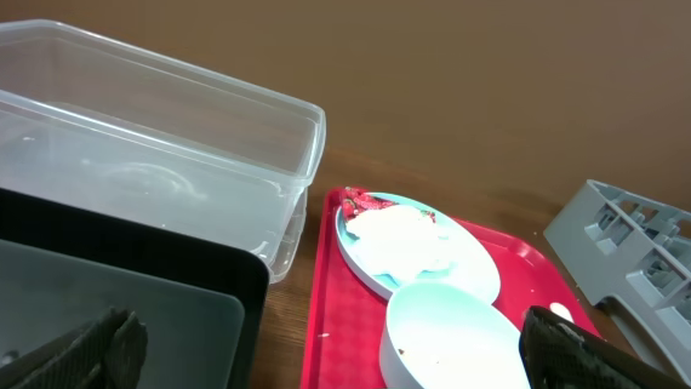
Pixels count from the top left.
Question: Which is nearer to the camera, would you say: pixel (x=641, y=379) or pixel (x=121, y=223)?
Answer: Closer: pixel (x=641, y=379)

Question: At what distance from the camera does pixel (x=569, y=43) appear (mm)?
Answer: 544 mm from the camera.

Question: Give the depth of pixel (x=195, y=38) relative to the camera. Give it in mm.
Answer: 539 mm or so.

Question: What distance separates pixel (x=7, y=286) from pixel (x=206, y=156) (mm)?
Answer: It's about 154 mm.

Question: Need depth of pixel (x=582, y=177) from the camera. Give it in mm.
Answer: Roughly 649 mm from the viewpoint.

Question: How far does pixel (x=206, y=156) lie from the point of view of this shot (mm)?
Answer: Pixel (x=206, y=156) sits about 268 mm away.

